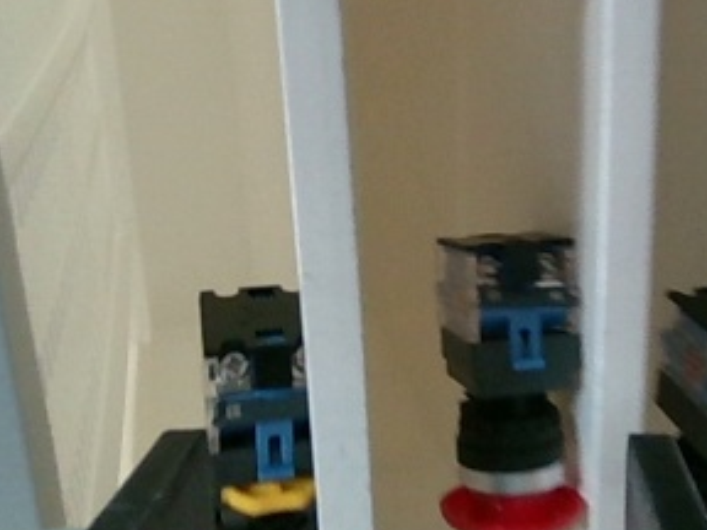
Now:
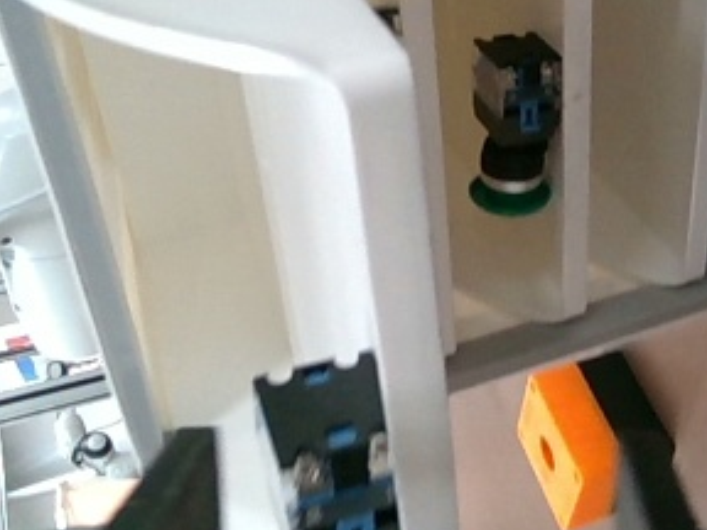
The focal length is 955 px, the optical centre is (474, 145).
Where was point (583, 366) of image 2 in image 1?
out of view
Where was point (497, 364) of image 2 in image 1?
out of view
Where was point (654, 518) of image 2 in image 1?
on the gripper
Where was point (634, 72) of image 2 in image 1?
out of view
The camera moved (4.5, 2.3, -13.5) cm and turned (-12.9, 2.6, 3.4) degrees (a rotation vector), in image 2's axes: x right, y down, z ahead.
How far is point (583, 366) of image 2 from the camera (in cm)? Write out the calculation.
In image 1: out of view, so can't triangulate
Estimated depth ≈ 61.2 cm
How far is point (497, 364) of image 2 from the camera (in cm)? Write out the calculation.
In image 1: out of view, so can't triangulate
Estimated depth ≈ 44.0 cm
